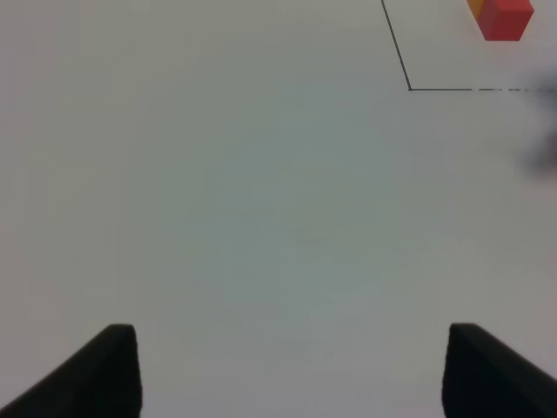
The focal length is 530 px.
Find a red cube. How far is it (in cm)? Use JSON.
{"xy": [503, 19], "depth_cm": 59.5}
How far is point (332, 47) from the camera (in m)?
0.578
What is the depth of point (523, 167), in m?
0.486
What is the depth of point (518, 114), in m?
0.532
